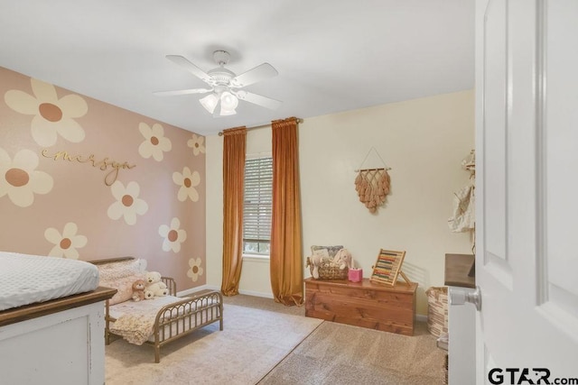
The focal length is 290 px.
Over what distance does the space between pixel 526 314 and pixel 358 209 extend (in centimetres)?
321

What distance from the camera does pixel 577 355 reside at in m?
0.33

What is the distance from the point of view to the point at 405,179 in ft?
11.1

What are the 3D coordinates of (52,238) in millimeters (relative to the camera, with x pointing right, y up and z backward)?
(-2321, -453, -2895)

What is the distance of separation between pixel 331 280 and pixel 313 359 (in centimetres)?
102

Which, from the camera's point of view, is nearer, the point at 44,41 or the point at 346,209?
the point at 44,41

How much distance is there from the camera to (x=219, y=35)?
6.93 feet

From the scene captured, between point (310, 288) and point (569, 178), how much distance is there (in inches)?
127

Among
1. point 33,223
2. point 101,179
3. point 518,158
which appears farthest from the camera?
point 101,179

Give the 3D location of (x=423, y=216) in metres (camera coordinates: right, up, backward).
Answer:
(1.49, -0.27, -3.28)

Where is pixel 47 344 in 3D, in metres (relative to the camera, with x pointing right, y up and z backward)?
(-0.86, -0.55, -1.05)

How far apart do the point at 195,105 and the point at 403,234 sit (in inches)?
113

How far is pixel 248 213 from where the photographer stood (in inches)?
175

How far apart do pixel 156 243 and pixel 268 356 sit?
2300 millimetres

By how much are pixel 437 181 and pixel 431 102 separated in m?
0.88

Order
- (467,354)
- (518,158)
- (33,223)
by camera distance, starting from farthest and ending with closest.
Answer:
1. (33,223)
2. (467,354)
3. (518,158)

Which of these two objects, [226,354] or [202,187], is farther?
[202,187]

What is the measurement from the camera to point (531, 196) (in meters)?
0.45

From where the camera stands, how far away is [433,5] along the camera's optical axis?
5.92 ft

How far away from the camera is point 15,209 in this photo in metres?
2.65

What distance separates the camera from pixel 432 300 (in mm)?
2887

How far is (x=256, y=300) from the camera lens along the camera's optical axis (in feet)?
13.3

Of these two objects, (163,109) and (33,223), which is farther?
(163,109)
